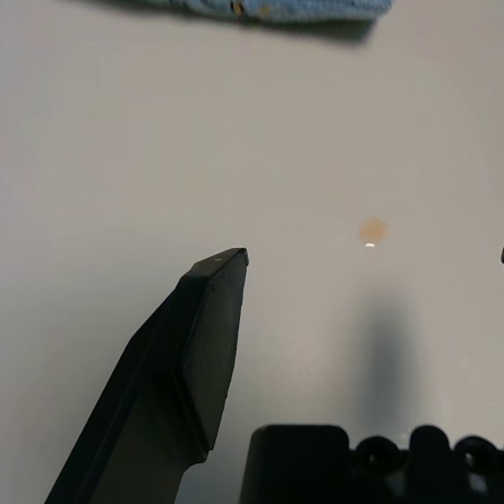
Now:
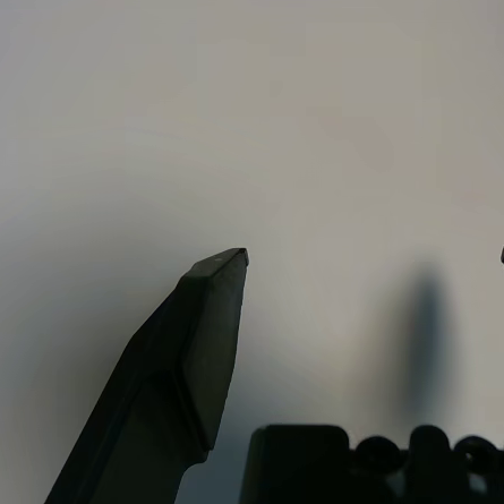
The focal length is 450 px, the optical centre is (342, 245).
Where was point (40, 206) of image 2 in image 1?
[98, 308]
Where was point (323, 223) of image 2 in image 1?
[341, 325]
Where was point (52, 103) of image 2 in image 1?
[114, 216]
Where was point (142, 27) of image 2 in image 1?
[191, 149]
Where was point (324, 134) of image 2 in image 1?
[344, 242]
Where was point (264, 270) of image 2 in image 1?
[288, 368]
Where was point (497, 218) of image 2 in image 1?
[501, 320]
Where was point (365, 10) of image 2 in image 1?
[382, 129]
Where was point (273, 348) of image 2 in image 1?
hidden
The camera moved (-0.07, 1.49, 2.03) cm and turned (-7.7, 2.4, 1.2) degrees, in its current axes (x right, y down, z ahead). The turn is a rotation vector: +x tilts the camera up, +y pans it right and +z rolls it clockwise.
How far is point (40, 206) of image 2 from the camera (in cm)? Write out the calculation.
Match in image 1: (98, 308)
Lens distortion: small
With the camera's turn undone = (98, 308) rotated by (7.7, -2.4, -1.2) degrees = (77, 253)
Disparity in y = 253 - 206 = 47 px
Pixels from centre = 253 - 245 = 8 px
Depth = (focal length · move down - pixels from centre · move ahead) / disparity = (450 · 1.49 - 8 · 2.03) / 47 = (670.5 - 16.24) / 47 = 654.26 / 47 = 13.9 cm
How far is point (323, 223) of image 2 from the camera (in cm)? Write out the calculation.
Match in image 1: (341, 325)
Lens distortion: small
With the camera's turn undone = (341, 325) rotated by (7.7, -2.4, -1.2) degrees = (323, 264)
Disparity in y = 264 - 223 = 41 px
Pixels from centre = 264 - 245 = 19 px
Depth = (focal length · move down - pixels from centre · move ahead) / disparity = (450 · 1.49 - 19 · 2.03) / 41 = (670.5 - 38.57) / 41 = 631.93 / 41 = 15.4 cm
